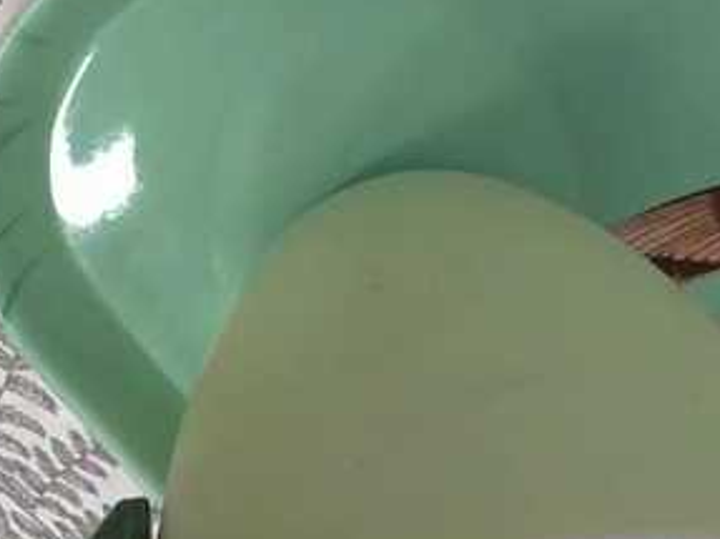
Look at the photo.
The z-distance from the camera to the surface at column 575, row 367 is 0.100 m.
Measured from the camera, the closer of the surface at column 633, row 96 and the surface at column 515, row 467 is the surface at column 515, row 467.
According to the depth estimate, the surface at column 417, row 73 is 0.178 m from the camera.
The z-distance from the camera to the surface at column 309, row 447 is 0.098 m.
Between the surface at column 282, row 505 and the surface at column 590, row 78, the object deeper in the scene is the surface at column 590, row 78.
